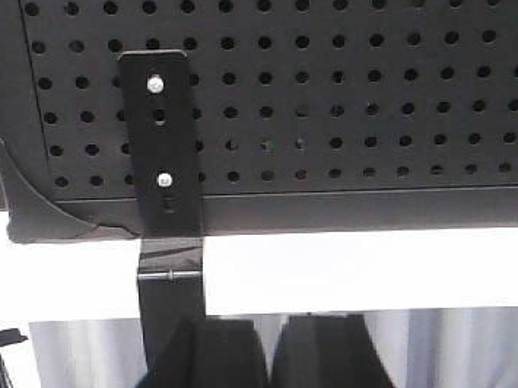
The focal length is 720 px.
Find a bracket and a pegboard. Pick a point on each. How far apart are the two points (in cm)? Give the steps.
Bracket: at (155, 76), depth: about 31.6 cm
Pegboard: at (485, 25), depth: about 31.7 cm
Gap across the image: about 14.6 cm
Depth gap = 31.7 - 31.6 = 0.1 cm
Distance = sqrt(gap across the image^2 + depth gap^2) = sqrt(14.6^2 + 0.1^2) = 14.6 cm
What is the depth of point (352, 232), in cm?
36.2
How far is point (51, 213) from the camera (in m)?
0.35
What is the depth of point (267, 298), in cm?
34.4
